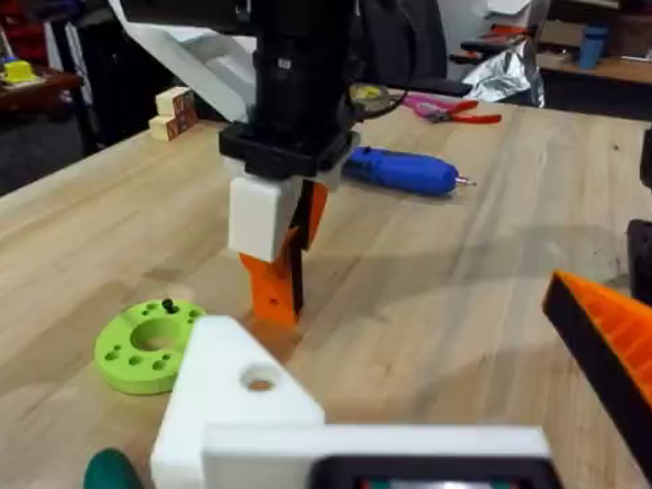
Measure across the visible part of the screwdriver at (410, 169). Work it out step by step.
True size ≈ 4.5 cm
Edges: (405, 191), (414, 154)
Size in pixels = √((414 - 405)² + (191 - 154)²) = 38 px
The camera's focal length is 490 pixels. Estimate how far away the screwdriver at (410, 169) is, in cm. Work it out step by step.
Distance = focal length · true size / size in pixels = 490 · 4.5 / 38 = 58.0 cm
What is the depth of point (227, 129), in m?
0.296
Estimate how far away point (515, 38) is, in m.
1.593
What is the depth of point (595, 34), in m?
1.678
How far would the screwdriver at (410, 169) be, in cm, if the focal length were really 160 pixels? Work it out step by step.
Distance = focal length · true size / size in pixels = 160 · 4.5 / 38 = 18.9 cm
